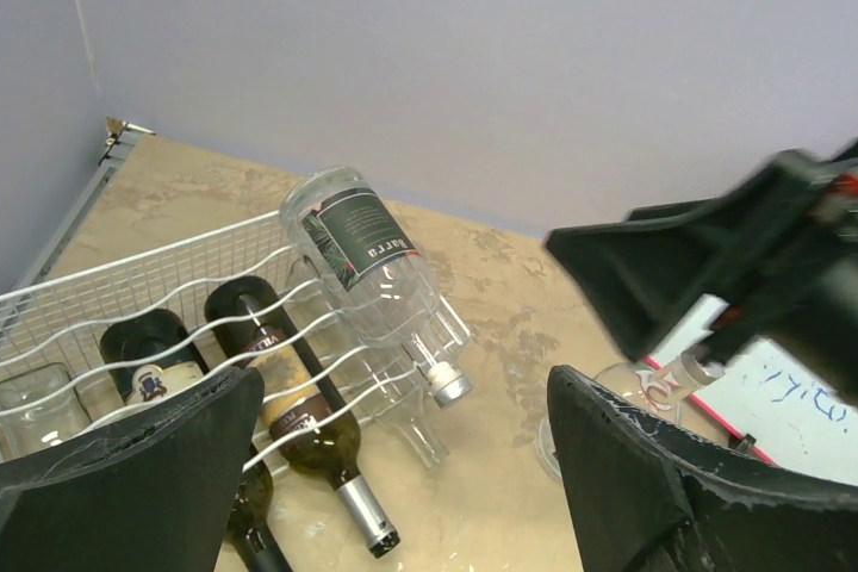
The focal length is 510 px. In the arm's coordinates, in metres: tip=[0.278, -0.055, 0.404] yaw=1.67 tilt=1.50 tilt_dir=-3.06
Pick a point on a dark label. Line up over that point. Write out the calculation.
Dark label: at (359, 237)
Going straight down, the gripper lands: below the picture
Gap right in the picture ≈ 0.005 m
Gap up in the picture ≈ 0.231 m
Picture right, in the arm's axes = (cos(yaw), sin(yaw)) = (cos(1.67), sin(1.67)) = (-0.099, 0.995)
Picture up, in the arm's axes = (-sin(yaw), cos(yaw)) = (-0.995, -0.099)
Move = gap right × picture right + gap up × picture up = 0.005 × (-0.099, 0.995) + 0.231 × (-0.995, -0.099) = (-0.230, -0.018) m
New position = tip + move = (0.278, -0.055) + (-0.230, -0.018) = (0.048, -0.073) m
Distance to move = √((-0.230)² + (-0.018)²) = 0.231 m
Lined up already (within 0.02 m)? 0.231 ≥ 0.02, so no
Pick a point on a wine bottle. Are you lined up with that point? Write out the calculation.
Wine bottle: at (321, 453)
Going straight down, the gripper lands: below the picture
Gap right in the picture ≈ 0.011 m
Gap up in the picture ≈ 0.096 m
Picture right, in the arm's axes = (cos(yaw), sin(yaw)) = (cos(1.67), sin(1.67)) = (-0.099, 0.995)
Picture up, in the arm's axes = (-sin(yaw), cos(yaw)) = (-0.995, -0.099)
Move = gap right × picture right + gap up × picture up = 0.011 × (-0.099, 0.995) + 0.096 × (-0.995, -0.099) = (-0.097, 0.001) m
New position = tip + move = (0.278, -0.055) + (-0.097, 0.001) = (0.181, -0.054) m
Distance to move = √((-0.097)² + 0.001²) = 0.097 m
Lined up (within 0.02 m)? 0.097 ≥ 0.02, so no
